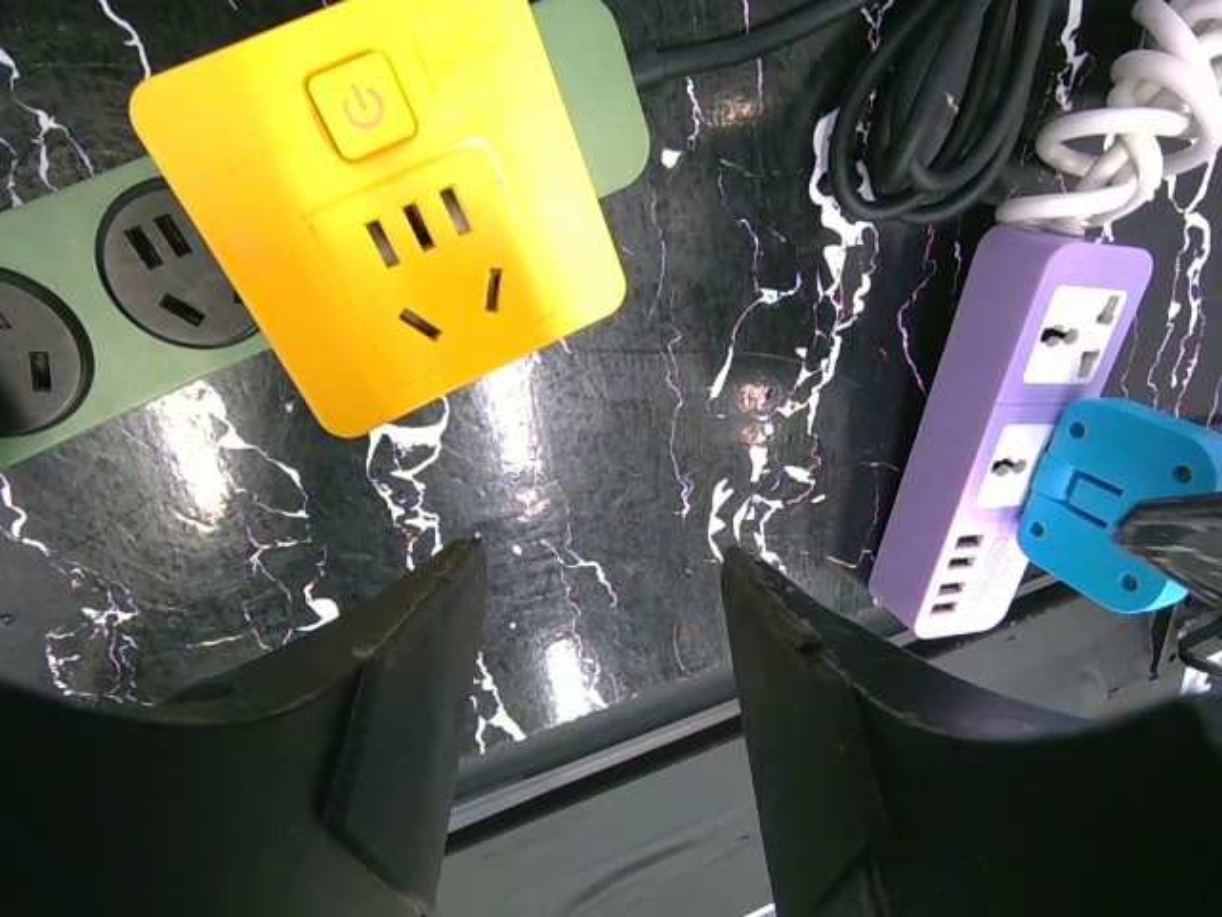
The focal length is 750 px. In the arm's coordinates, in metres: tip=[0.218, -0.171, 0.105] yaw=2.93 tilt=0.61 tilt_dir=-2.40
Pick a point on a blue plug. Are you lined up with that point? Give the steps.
Blue plug: pixel (1117, 453)
Spot straight below the gripper: (491, 421)
Gap right in the image ≈ 0.193 m
Gap up in the image ≈ -0.011 m
Image right, in the arm's axes = (cos(yaw), sin(yaw)) = (cos(2.93), sin(2.93)) = (-0.978, 0.210)
Image up, in the arm's axes = (-sin(yaw), cos(yaw)) = (-0.210, -0.978)
Move = gap right × image right + gap up × image up = 0.193 × (-0.978, 0.210) + (-0.011) × (-0.210, -0.978) = (-0.186, 0.051) m
Goal = tip + move = (0.218, -0.171) + (-0.186, 0.051) = (0.032, -0.120) m
Length of the move = √((-0.186)² + 0.051²) = 0.193 m
Lined up (within 0.02 m)? 0.193 ≥ 0.02, so no
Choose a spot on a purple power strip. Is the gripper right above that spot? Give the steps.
Purple power strip: pixel (1051, 304)
Spot straight below the gripper: (491, 421)
Gap right in the image ≈ 0.179 m
Gap up in the image ≈ 0.035 m
Image right, in the arm's axes = (cos(yaw), sin(yaw)) = (cos(2.93), sin(2.93)) = (-0.978, 0.210)
Image up, in the arm's axes = (-sin(yaw), cos(yaw)) = (-0.210, -0.978)
Move = gap right × image right + gap up × image up = 0.179 × (-0.978, 0.210) + 0.035 × (-0.210, -0.978) = (-0.182, 0.003) m
Goal = tip + move = (0.218, -0.171) + (-0.182, 0.003) = (0.036, -0.168) m
Length of the move = √((-0.182)² + 0.003²) = 0.182 m
Lined up (within 0.02 m)? 0.182 ≥ 0.02, so no
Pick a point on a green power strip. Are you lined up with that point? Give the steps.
Green power strip: pixel (48, 237)
Spot straight below the gripper: (491, 421)
Gap right in the image ≈ -0.097 m
Gap up in the image ≈ 0.059 m
Image right, in the arm's axes = (cos(yaw), sin(yaw)) = (cos(2.93), sin(2.93)) = (-0.978, 0.210)
Image up, in the arm's axes = (-sin(yaw), cos(yaw)) = (-0.210, -0.978)
Move = gap right × image right + gap up × image up = -0.097 × (-0.978, 0.210) + 0.059 × (-0.210, -0.978) = (0.082, -0.078) m
Goal = tip + move = (0.218, -0.171) + (0.082, -0.078) = (0.300, -0.249) m
Length of the move = √(0.082² + (-0.078)²) = 0.113 m
Lined up (within 0.02 m)? 0.113 ≥ 0.02, so no
